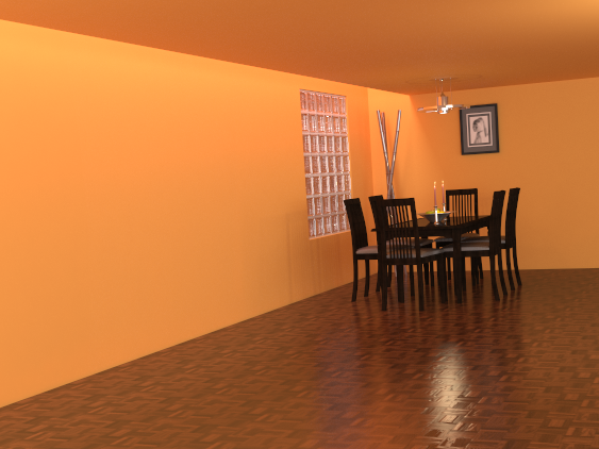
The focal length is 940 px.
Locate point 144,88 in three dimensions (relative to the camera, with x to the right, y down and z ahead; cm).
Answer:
(-93, -81, 569)

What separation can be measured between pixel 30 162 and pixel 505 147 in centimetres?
525

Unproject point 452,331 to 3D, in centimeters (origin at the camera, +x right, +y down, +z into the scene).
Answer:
(93, 65, 570)

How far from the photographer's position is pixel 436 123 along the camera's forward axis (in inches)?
357

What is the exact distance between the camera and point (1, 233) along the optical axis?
4.51 m

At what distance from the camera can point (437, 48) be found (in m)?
5.76

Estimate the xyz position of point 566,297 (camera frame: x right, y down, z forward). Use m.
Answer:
(1.95, 0.53, 6.82)

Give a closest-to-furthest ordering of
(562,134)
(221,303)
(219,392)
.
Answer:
(219,392), (221,303), (562,134)

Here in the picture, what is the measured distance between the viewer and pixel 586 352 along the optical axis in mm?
4797

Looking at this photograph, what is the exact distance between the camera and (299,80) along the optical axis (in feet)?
25.6

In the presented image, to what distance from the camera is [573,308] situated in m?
6.30

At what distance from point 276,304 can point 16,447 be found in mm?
3648

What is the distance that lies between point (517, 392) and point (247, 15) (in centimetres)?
203

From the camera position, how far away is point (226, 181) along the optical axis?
658 centimetres

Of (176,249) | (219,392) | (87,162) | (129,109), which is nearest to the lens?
(219,392)

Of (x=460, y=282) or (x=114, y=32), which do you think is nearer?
(x=114, y=32)

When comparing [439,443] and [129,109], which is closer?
[439,443]

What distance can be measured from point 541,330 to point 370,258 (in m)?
1.98

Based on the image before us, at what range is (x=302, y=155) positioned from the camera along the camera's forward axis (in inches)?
307

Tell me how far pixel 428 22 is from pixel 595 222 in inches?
174

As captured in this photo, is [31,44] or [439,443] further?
[31,44]

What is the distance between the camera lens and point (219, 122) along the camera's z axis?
6530 millimetres

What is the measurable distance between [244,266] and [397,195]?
2.91 metres
